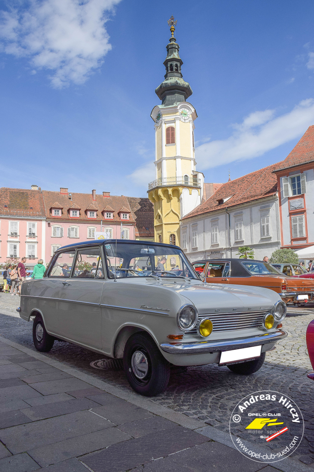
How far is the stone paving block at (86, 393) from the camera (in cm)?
388.7
